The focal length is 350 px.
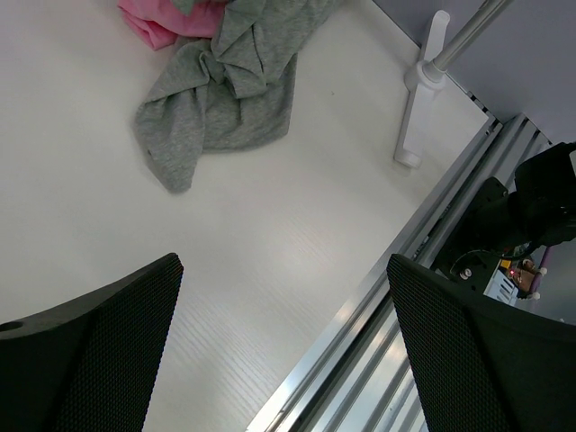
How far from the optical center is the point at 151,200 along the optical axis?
325 millimetres

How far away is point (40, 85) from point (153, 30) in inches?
5.15

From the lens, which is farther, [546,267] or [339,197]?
[546,267]

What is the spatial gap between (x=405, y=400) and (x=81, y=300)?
33.4 centimetres

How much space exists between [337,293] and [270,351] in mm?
90

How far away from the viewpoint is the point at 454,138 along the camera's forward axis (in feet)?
1.75

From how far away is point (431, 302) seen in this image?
0.11 m

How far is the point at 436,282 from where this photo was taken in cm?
10.9

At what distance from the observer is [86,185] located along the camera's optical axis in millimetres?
309

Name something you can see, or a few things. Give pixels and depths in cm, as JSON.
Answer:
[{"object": "bench", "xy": [135, 234], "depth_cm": 30.8}]

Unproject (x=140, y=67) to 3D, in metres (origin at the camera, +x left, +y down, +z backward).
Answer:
(0.161, -0.165, -0.378)

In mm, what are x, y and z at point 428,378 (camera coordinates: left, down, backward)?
(-43, 49, -108)

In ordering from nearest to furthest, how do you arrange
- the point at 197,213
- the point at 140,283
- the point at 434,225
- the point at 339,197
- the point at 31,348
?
the point at 31,348 < the point at 140,283 < the point at 197,213 < the point at 339,197 < the point at 434,225

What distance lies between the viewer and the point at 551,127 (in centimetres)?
62.1

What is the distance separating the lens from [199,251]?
1.060ft

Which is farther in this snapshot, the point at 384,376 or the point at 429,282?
the point at 384,376

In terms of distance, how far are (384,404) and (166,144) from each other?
0.32m

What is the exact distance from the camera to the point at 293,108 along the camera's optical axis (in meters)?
0.44
